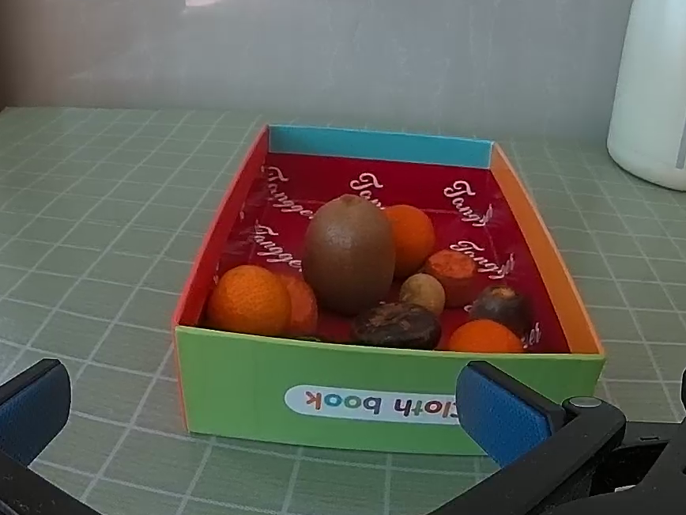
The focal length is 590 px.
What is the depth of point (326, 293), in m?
0.295
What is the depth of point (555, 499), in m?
0.068
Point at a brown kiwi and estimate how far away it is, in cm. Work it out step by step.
Position in the image: (346, 256)
Opposite edges: (348, 195), (348, 315)
Apparent size = 315 - 195 = 120 px
Real size ≈ 6.1 cm
Depth = focal length · real size / apparent size = 590 · 6.1 / 120 = 30.0 cm
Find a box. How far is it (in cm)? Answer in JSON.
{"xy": [258, 388], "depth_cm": 21.5}
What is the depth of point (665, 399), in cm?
23.8
